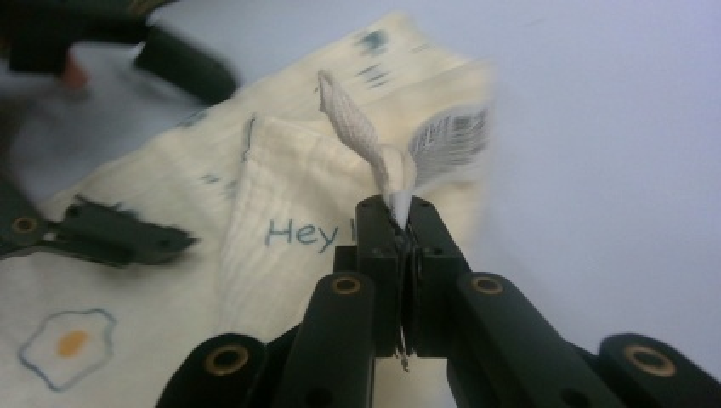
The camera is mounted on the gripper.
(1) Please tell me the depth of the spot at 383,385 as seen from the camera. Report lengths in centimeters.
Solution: 12.2 cm
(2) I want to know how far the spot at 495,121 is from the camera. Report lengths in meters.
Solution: 0.186 m
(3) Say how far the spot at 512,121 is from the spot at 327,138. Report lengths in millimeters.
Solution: 95 mm
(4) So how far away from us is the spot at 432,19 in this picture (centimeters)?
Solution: 22.1 cm
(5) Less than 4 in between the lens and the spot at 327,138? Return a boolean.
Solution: false
